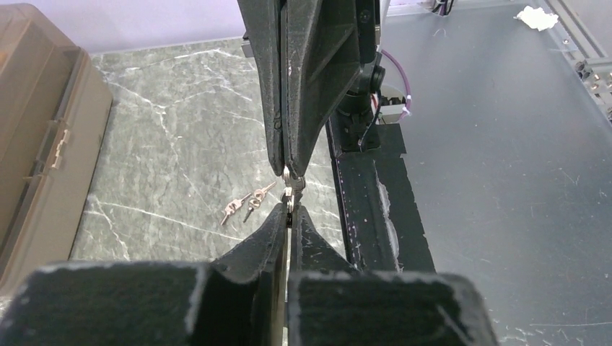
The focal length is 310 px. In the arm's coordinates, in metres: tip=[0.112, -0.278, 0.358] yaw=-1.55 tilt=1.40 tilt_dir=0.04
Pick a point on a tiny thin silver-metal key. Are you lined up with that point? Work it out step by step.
Tiny thin silver-metal key: pixel (234, 205)
Going straight down, the gripper lands at: (317, 303)
Offset right in the picture ≈ -0.138 m
Offset up in the picture ≈ 0.152 m
Picture right, in the arm's axes = (cos(yaw), sin(yaw)) = (cos(-1.55), sin(-1.55)) = (0.021, -1.000)
Picture up, in the arm's axes = (-sin(yaw), cos(yaw)) = (1.000, 0.021)
Move = offset right × picture right + offset up × picture up = -0.138 × (0.021, -1.000) + 0.152 × (1.000, 0.021) = (0.149, 0.141) m
New position = tip + move = (0.112, -0.278) + (0.149, 0.141) = (0.261, -0.137) m
Length of the move = √(0.149² + 0.141²) = 0.205 m
Lined up (within 0.02 m)? 0.205 ≥ 0.02, so no
